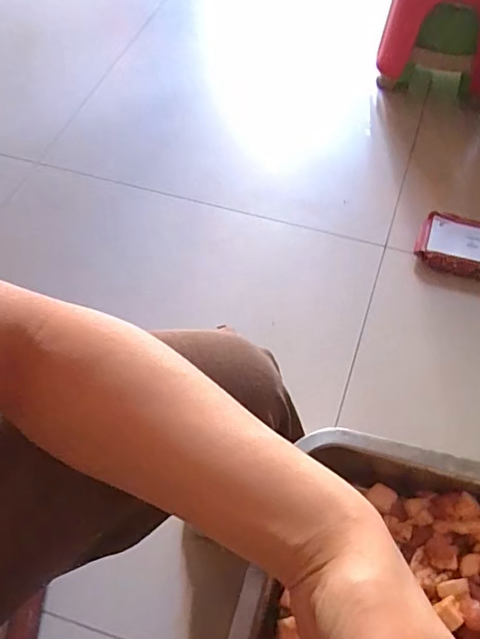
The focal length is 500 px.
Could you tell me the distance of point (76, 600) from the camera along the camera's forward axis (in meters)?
0.715

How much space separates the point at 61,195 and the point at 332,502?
115.5 centimetres

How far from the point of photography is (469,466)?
12.32 inches

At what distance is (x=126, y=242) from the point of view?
3.732 ft

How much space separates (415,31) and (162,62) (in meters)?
0.690

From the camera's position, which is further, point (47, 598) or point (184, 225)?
point (184, 225)

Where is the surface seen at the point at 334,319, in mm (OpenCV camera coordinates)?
(216, 3, 1105)

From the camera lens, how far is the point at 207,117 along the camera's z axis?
56.19 inches

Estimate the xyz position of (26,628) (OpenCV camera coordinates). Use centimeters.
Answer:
(-29.3, 43.1, 70.0)

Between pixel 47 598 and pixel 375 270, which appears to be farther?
pixel 375 270

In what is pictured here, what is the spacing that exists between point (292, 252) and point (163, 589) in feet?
2.273

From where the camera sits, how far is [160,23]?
1.628 meters

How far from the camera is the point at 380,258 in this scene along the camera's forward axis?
1057mm

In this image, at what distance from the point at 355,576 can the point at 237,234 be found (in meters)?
0.959

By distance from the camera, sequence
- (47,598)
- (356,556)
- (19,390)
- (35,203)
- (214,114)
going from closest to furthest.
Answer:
(356,556)
(19,390)
(47,598)
(35,203)
(214,114)

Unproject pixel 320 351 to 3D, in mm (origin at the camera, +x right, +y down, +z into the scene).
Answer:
(186, 75, 1115)

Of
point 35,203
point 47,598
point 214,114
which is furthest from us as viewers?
point 214,114

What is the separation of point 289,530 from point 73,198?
1.129m

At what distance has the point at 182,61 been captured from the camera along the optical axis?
1.517 m

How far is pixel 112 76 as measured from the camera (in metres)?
1.621

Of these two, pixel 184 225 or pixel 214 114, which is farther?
pixel 214 114

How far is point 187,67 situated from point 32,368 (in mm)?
1429

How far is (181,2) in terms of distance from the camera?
163.6 centimetres
